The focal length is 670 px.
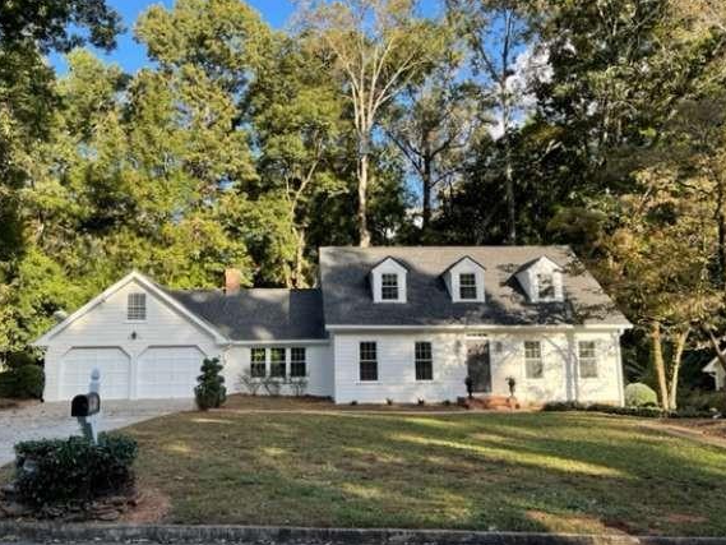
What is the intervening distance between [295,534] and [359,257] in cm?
2098

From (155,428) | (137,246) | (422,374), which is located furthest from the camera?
(137,246)

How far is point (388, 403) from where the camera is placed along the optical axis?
74.3ft

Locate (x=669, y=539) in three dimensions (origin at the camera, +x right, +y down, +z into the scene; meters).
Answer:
(3.01, 2.62, 6.74)

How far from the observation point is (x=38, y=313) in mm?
29635

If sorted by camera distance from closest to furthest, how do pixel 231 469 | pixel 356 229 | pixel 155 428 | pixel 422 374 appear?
pixel 231 469, pixel 155 428, pixel 422 374, pixel 356 229

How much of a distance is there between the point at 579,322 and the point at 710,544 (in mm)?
17262

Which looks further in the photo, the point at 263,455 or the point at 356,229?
the point at 356,229

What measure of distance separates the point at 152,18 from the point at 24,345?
1832 cm

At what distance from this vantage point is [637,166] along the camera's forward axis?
2044 centimetres

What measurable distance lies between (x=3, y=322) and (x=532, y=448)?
2473cm

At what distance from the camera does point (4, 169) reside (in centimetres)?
1979

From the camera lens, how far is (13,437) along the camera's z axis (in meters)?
13.4

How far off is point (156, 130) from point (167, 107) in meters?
1.66

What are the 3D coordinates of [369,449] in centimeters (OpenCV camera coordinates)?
(10, 288, 1090)

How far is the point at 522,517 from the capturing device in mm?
7159

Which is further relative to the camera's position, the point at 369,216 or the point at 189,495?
the point at 369,216

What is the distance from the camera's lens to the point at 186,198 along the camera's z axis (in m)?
32.7

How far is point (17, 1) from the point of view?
40.8 ft

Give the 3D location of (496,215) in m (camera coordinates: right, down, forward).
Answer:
(7.89, -3.40, 39.55)

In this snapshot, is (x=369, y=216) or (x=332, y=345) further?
(x=369, y=216)

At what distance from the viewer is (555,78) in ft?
114

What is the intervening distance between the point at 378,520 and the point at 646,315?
699 inches
